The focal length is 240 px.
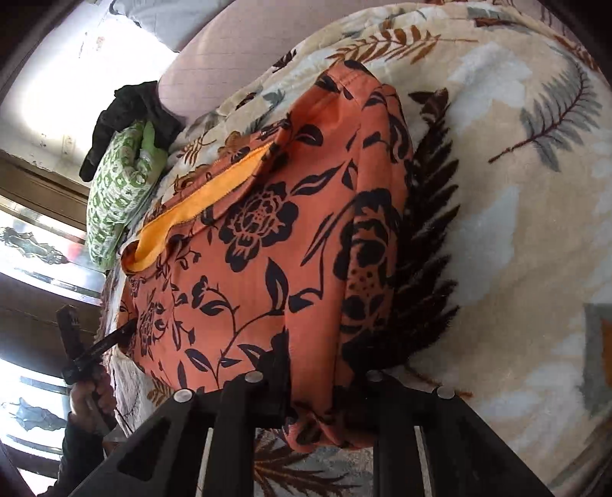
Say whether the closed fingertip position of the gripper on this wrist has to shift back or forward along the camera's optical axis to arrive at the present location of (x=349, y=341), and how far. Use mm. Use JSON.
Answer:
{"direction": "back", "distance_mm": 40}

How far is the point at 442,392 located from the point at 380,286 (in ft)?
0.165

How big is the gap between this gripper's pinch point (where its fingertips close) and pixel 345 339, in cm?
4.3

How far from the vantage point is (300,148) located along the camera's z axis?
0.501 feet

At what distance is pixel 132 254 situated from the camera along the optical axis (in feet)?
0.999

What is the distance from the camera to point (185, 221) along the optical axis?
216 millimetres

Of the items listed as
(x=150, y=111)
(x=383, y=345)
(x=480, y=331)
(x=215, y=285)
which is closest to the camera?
(x=480, y=331)

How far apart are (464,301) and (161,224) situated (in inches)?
12.61

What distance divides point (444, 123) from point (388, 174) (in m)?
0.079

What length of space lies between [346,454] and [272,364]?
0.257ft

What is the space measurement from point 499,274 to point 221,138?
1.283ft

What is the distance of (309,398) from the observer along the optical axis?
0.269 ft

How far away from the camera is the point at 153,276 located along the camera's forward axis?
250 millimetres

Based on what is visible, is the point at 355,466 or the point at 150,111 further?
the point at 150,111

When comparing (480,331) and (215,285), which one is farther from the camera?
(215,285)

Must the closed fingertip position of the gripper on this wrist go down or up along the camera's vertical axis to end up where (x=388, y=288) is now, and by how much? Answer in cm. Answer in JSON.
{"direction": "up", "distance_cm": 2.9}

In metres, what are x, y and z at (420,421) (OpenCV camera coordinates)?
(0.039, 0.054, 0.064)

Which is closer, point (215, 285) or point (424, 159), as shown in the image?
point (424, 159)

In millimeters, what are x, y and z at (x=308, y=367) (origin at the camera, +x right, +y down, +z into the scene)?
(-1, 38, 86)

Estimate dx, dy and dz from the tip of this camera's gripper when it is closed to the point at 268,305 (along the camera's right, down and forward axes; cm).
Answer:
(-2.5, -1.6, 0.3)

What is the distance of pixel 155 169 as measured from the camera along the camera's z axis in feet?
1.354

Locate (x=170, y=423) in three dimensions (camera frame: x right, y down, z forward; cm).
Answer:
(-4.5, 5.0, 5.4)

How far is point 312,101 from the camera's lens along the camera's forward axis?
0.441 feet

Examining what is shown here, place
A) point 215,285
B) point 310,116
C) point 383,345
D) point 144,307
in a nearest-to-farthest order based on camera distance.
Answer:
point 383,345, point 310,116, point 215,285, point 144,307

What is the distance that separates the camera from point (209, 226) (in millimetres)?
195

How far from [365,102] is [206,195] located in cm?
16.4

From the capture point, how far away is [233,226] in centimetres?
17.4
